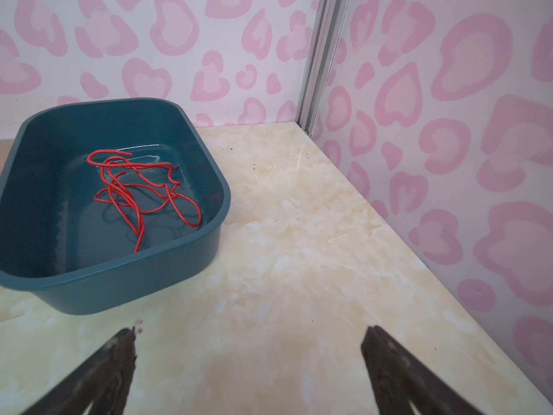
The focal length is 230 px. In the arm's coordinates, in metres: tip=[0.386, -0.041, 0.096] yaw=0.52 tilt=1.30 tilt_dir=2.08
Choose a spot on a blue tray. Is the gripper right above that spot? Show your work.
Blue tray: pixel (106, 287)
Where the gripper would land: (238, 396)
Offset right in the image ≈ -0.090 m
Offset up in the image ≈ 0.046 m
Image right, in the arm's axes = (cos(yaw), sin(yaw)) = (cos(0.52), sin(0.52)) = (0.868, 0.497)
Image up, in the arm's axes = (-sin(yaw), cos(yaw)) = (-0.497, 0.868)
Move = offset right · image right + offset up · image up = -0.090 · (0.868, 0.497) + 0.046 · (-0.497, 0.868) = (-0.101, -0.005) m
Goal = tip + move = (0.386, -0.041) + (-0.101, -0.005) = (0.285, -0.046) m
Length of the move = √((-0.101)² + (-0.005)²) = 0.101 m
Lined up (within 0.02 m)? 0.101 ≥ 0.02, so no
